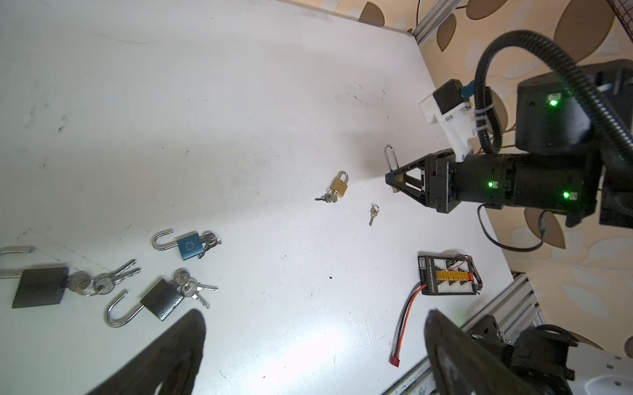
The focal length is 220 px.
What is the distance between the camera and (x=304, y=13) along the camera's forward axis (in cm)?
49.2

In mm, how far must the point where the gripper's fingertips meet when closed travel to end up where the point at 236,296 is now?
226

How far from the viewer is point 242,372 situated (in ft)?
0.868

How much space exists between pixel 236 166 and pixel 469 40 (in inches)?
28.47

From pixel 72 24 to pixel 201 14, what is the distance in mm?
173

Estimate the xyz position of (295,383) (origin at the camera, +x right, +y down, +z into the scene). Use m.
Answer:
(-0.026, 0.226, 0.285)

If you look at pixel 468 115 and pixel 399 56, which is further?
pixel 399 56

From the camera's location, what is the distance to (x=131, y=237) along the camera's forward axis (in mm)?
255

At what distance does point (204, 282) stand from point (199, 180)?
0.126 meters

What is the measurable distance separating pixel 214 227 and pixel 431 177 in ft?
0.952

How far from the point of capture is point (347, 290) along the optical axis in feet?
1.155

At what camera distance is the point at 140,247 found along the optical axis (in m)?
0.256

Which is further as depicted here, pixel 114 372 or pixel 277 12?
pixel 277 12

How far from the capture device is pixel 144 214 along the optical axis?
0.872ft

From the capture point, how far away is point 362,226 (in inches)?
15.68

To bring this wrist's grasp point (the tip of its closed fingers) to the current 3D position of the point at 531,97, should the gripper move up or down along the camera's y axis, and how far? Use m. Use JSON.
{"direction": "up", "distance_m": 0.134}

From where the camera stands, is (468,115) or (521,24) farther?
(521,24)

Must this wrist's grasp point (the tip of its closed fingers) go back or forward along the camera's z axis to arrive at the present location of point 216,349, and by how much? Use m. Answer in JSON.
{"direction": "forward", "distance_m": 0.166}

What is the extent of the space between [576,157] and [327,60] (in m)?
0.430

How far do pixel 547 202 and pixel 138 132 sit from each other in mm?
473

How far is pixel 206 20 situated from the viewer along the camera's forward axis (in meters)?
0.378

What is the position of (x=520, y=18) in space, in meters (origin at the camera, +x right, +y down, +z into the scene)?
(0.487, -0.400, 0.526)

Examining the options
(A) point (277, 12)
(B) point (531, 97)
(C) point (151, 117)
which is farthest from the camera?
(A) point (277, 12)

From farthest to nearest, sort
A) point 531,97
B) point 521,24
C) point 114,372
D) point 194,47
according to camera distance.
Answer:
point 521,24, point 194,47, point 114,372, point 531,97

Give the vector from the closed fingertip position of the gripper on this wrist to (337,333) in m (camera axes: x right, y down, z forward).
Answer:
(0.032, 0.138, 0.232)

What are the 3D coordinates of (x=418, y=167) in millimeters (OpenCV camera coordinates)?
(139, -38, 299)

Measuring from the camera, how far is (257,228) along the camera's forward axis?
1.046 feet
